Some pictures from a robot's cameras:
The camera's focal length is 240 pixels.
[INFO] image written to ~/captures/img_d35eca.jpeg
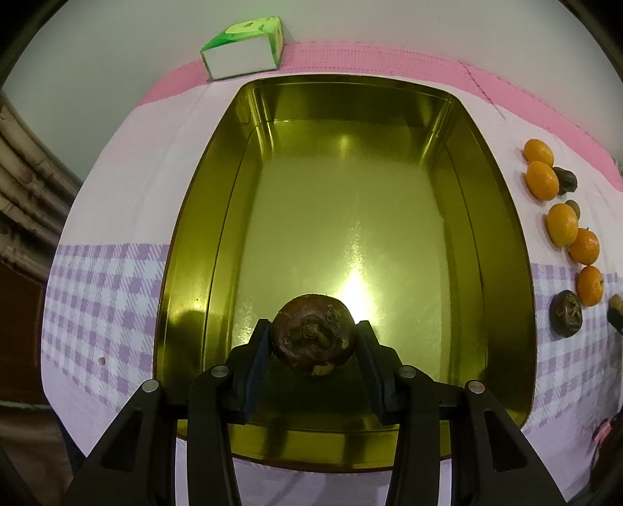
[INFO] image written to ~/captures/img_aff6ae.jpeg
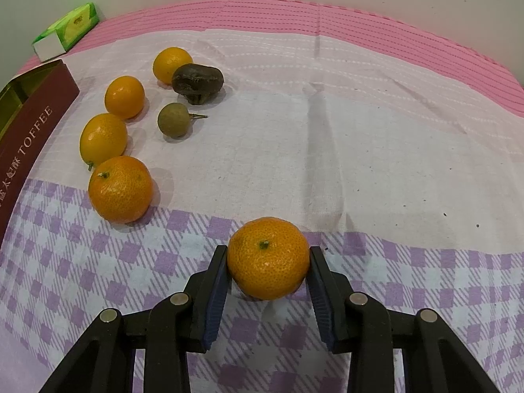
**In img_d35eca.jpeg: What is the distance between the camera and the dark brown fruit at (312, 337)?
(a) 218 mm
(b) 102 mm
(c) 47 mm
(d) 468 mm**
(b) 102 mm

